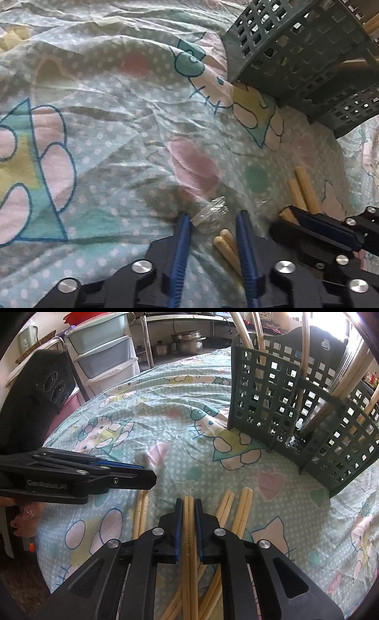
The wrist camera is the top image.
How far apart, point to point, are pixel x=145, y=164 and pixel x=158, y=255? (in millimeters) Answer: 47 millimeters
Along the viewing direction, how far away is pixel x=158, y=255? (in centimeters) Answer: 8.7 centimeters
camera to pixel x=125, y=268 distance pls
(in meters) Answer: 0.076 meters
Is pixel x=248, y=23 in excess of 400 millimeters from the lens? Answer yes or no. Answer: no
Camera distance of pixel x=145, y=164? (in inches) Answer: 4.7 inches
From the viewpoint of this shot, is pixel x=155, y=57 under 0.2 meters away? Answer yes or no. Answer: yes
